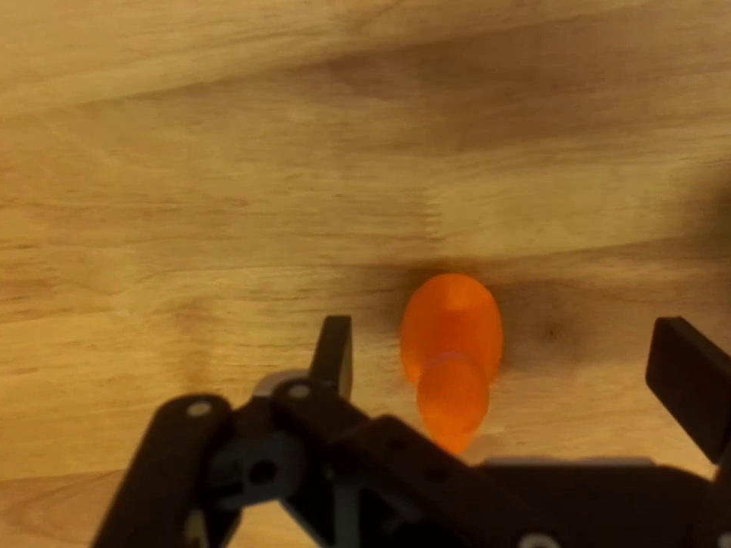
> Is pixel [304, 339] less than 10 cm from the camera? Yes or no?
no
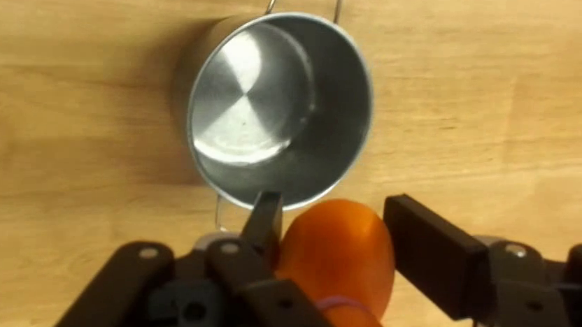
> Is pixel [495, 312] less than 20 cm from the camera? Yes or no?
yes
